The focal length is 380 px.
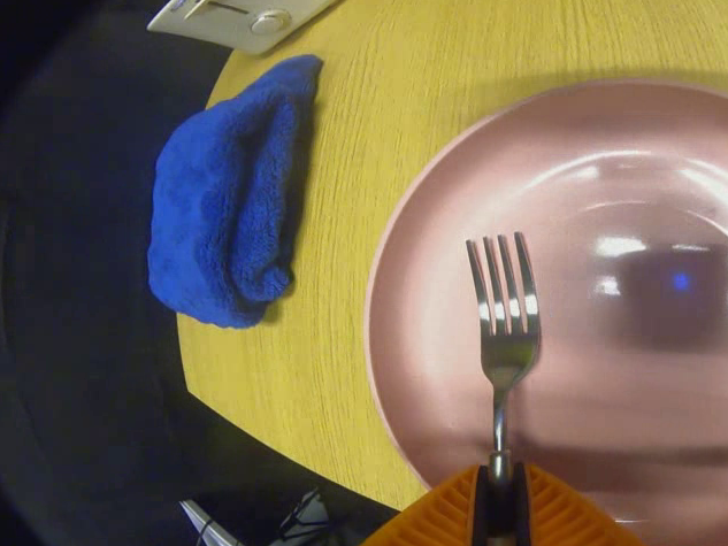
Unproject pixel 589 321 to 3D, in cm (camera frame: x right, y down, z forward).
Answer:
(7.7, 1.8, 11.3)

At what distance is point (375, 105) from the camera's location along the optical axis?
19.6 cm

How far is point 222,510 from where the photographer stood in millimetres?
628

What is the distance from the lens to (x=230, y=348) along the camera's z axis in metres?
0.29

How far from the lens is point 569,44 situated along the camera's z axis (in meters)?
0.12

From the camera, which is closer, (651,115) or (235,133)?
(651,115)

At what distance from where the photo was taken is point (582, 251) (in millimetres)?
115

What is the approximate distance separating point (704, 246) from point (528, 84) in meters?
0.11

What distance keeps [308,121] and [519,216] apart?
0.539ft

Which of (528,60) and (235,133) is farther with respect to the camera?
(235,133)

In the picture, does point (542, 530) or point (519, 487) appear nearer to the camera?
point (542, 530)

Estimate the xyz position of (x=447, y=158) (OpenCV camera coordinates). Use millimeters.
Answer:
(27, -48, 128)

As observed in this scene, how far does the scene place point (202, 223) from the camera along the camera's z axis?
0.647 ft

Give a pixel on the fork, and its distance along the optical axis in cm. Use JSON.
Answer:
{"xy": [504, 320], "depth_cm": 13.2}

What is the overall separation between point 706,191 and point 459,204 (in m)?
0.09

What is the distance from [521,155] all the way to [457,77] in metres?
0.07

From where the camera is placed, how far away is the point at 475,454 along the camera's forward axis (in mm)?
134

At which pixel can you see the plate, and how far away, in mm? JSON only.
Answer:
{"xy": [472, 216], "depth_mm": 139}

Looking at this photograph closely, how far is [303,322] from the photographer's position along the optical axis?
0.740ft
